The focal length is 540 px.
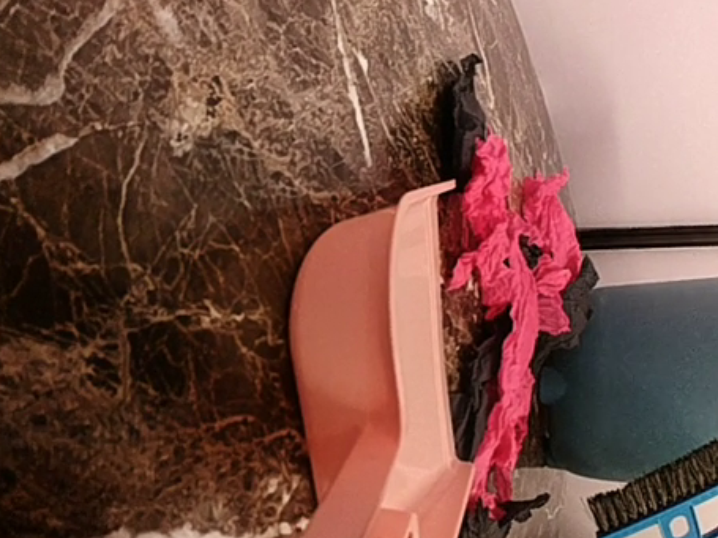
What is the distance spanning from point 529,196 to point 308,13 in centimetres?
32.5

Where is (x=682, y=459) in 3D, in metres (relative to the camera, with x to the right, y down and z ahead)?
(0.196, 0.109, 0.270)

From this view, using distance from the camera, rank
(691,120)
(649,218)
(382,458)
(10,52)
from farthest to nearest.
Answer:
1. (649,218)
2. (691,120)
3. (382,458)
4. (10,52)

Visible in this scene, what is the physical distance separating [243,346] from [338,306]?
2.6cm

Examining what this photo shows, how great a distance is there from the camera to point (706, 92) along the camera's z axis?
0.60m

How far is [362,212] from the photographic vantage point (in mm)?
188

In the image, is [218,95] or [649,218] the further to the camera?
[649,218]

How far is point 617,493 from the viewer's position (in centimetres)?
28.1

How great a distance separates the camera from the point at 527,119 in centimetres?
51.3

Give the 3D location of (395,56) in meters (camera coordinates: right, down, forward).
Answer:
(0.017, -0.093, 0.225)

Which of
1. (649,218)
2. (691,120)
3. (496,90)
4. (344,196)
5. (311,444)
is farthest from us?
(649,218)

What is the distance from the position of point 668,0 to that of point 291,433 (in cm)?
61.6

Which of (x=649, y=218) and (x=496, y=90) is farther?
(x=649, y=218)

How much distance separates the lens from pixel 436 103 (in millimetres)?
268

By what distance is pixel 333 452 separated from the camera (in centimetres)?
14.0

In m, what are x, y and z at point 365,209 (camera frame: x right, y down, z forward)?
(0.002, -0.021, 0.192)

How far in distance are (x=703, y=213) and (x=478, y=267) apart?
81.1 cm

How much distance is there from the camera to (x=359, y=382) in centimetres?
13.3

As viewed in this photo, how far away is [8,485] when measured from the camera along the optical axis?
0.07 metres

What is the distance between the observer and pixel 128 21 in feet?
0.33

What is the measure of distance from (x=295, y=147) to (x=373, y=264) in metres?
0.04

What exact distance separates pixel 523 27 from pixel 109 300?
608mm

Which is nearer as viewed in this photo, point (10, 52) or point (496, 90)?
point (10, 52)
